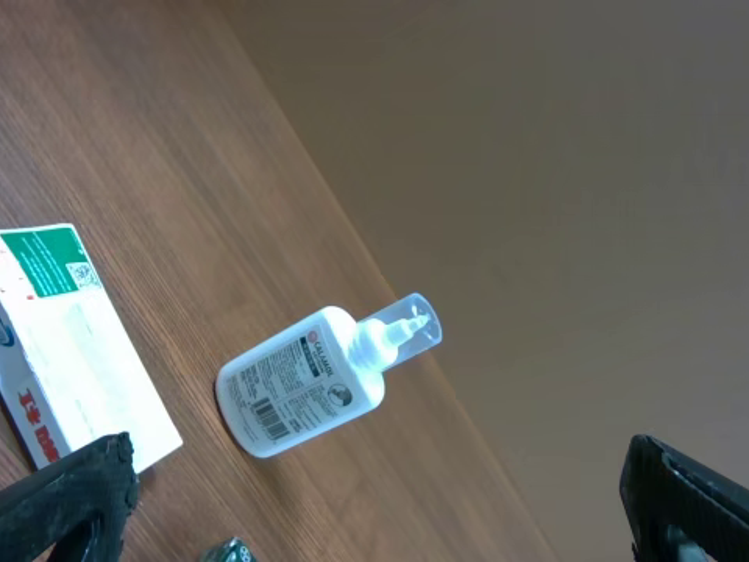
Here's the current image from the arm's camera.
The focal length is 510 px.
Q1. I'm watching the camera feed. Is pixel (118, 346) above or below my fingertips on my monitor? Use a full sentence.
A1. Pixel (118, 346) appears above the fingertips in the picture.

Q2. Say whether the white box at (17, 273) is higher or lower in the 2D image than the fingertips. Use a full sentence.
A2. The white box at (17, 273) is higher in the 2D image.

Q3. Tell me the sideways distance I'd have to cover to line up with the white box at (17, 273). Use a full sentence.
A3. The left/right gap between the gripper fingers and the white box at (17, 273) measures 15.2cm to the left.

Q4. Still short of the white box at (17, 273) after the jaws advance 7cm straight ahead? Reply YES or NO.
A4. YES

